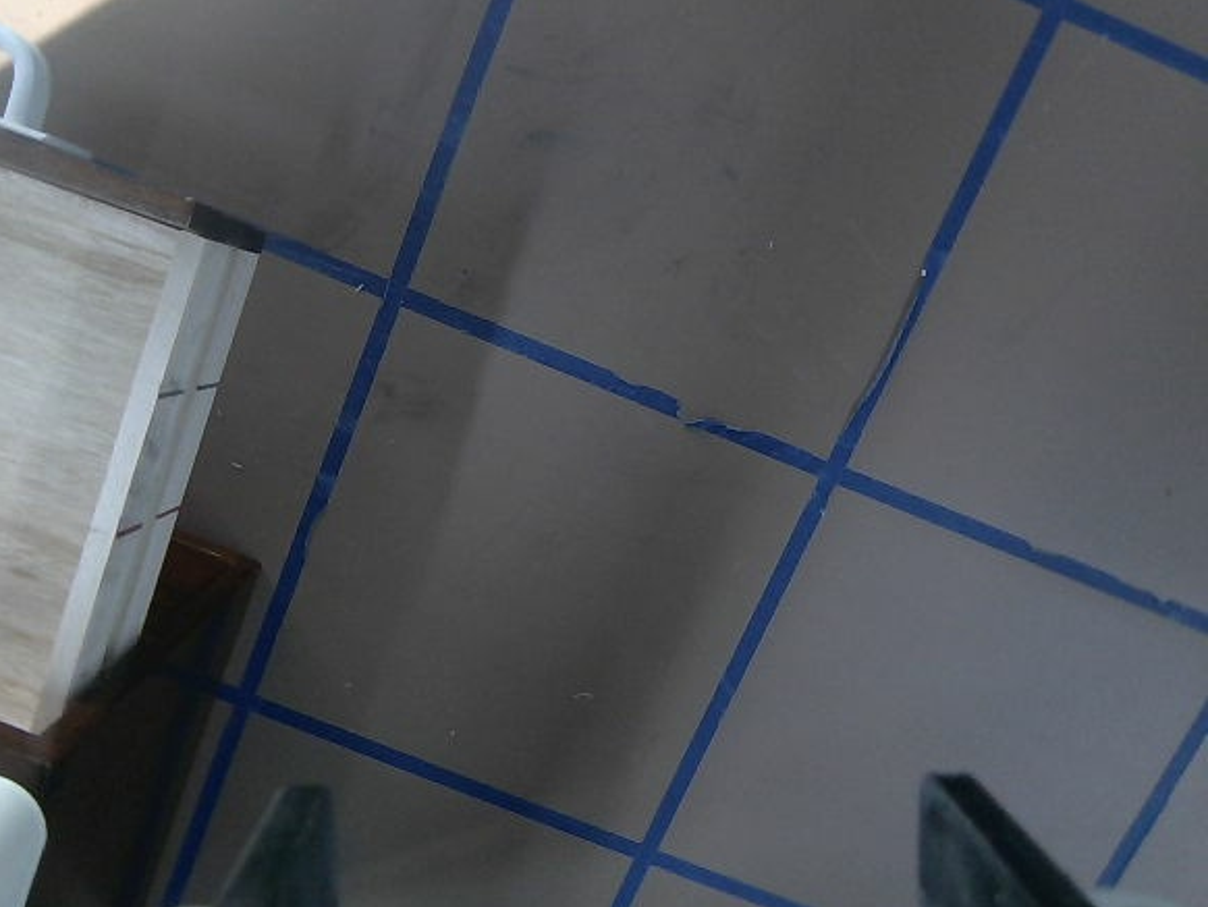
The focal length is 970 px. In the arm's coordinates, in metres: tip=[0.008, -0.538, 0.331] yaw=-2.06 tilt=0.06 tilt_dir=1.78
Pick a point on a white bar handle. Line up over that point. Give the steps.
White bar handle: pixel (30, 92)
Going straight down, the gripper lands at: (607, 469)
Gap right in the picture ≈ -0.193 m
Gap up in the picture ≈ 0.159 m
Picture right, in the arm's axes = (cos(yaw), sin(yaw)) = (cos(-2.06), sin(-2.06)) = (-0.470, -0.883)
Picture up, in the arm's axes = (-sin(yaw), cos(yaw)) = (0.883, -0.470)
Move = gap right × picture right + gap up × picture up = -0.193 × (-0.470, -0.883) + 0.159 × (0.883, -0.470) = (0.231, 0.096) m
Goal = tip + move = (0.008, -0.538) + (0.231, 0.096) = (0.239, -0.442) m
Distance to move = √(0.231² + 0.096²) = 0.250 m
Lined up already (within 0.02 m)? 0.250 ≥ 0.02, so no
